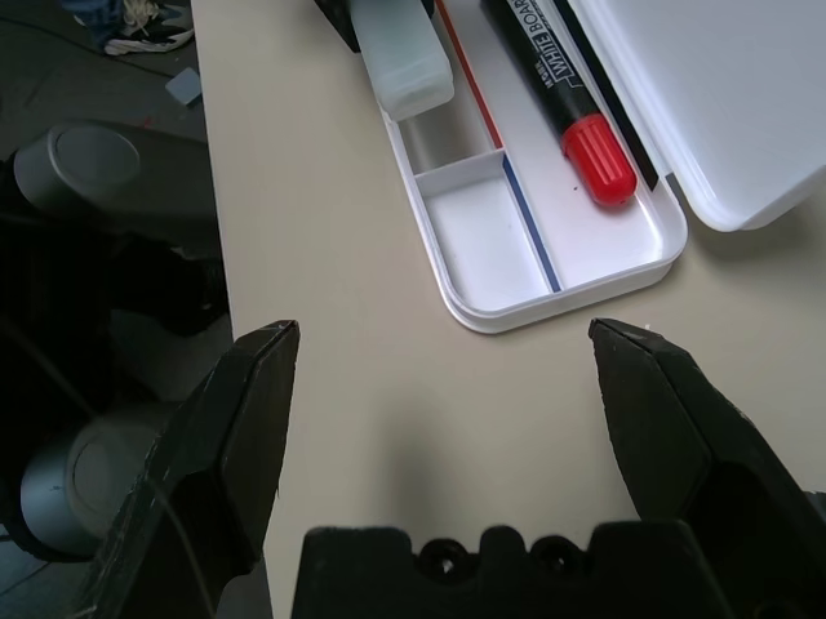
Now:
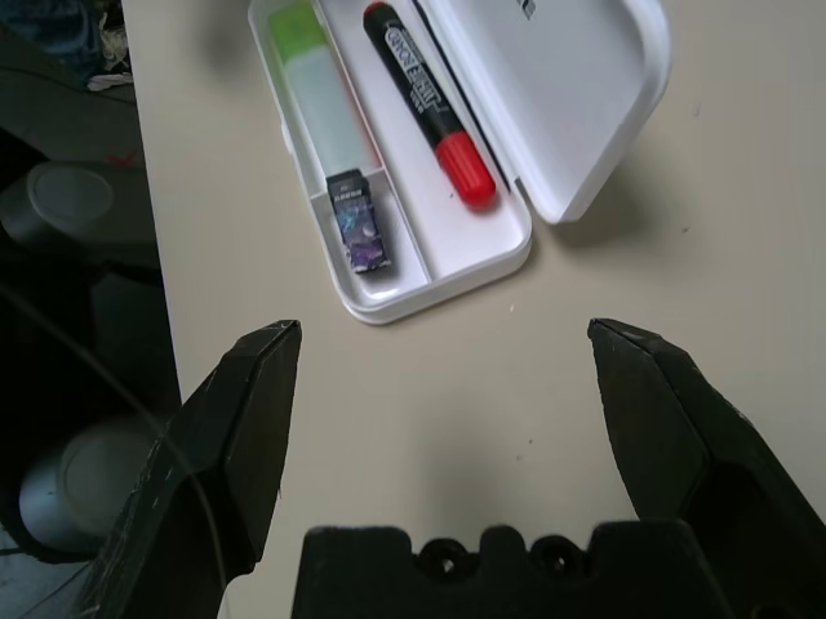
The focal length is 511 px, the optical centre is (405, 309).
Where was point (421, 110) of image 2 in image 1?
[549, 85]
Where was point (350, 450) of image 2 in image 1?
[451, 486]
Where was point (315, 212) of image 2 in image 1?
[416, 194]
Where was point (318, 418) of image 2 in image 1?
[412, 443]
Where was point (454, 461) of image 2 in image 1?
[583, 509]
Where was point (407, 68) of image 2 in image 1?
[533, 35]
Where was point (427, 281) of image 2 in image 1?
[548, 288]
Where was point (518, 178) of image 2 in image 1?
[670, 174]
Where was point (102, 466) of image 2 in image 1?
[116, 462]
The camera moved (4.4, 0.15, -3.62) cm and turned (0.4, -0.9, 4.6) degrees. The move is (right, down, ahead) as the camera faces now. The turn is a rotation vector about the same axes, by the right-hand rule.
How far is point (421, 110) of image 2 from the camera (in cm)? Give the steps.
Match in image 1: (549, 85)
Lens distortion: small
Without the rotation = (549, 85) rotated by (-0.4, 0.9, -4.6) degrees = (539, 77)
Parallax in x = 539 − 421 = 118 px
Pixels from centre = 539 − 405 = 134 px
Depth = (focal length × move right − pixels from centre × move ahead) ÷ parallax = (511 × 4.4 − 134 × (-3.62)) ÷ 118 = (2248.4 − (-485.08)) ÷ 118 = 2733.48 ÷ 118 = 23.2 cm
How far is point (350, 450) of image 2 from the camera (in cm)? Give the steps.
Match in image 1: (451, 486)
Lens distortion: small
Without the rotation = (451, 486) rotated by (-0.4, 0.9, -4.6) degrees = (473, 486)
Parallax in x = 473 − 350 = 123 px
Pixels from centre = 473 − 405 = 68 px
Depth = (focal length × move right − pixels from centre × move ahead) ÷ parallax = (511 × 4.4 − 68 × (-3.62)) ÷ 123 = (2248.4 − (-246.16)) ÷ 123 = 2494.56 ÷ 123 = 20.3 cm
